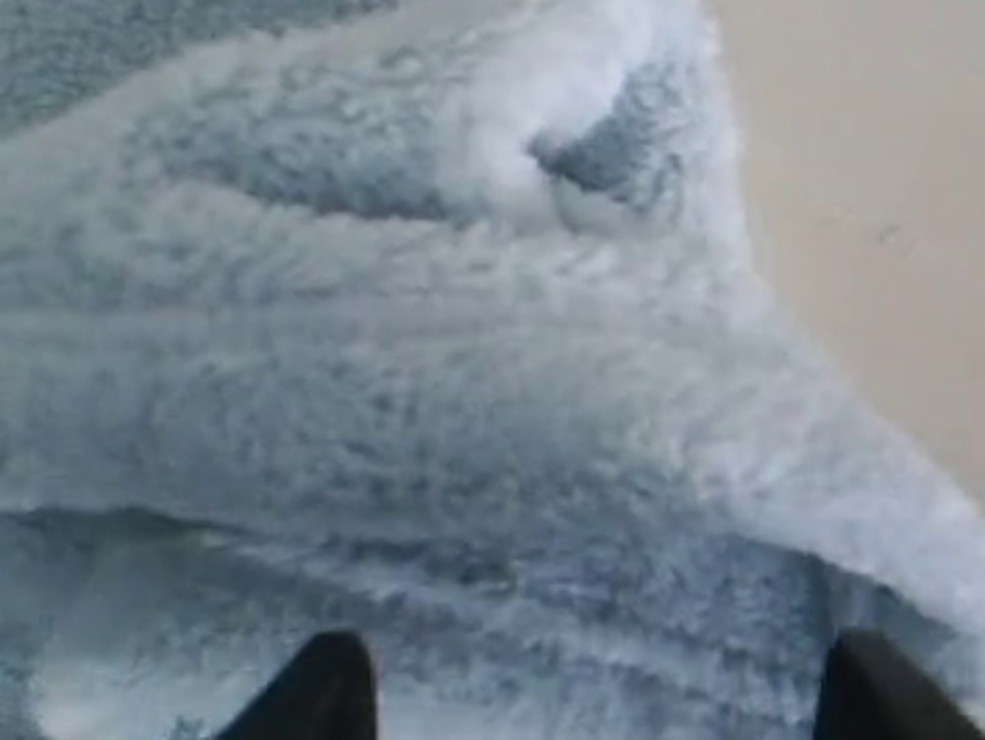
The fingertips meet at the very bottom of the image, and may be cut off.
[request] What's the move from fingertips to the towel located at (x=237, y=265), per gripper axis? Measure in m. Return JSON. Positive means right and up and forward.
[reply] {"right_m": -0.035, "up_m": 0.034, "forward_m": 0.028}
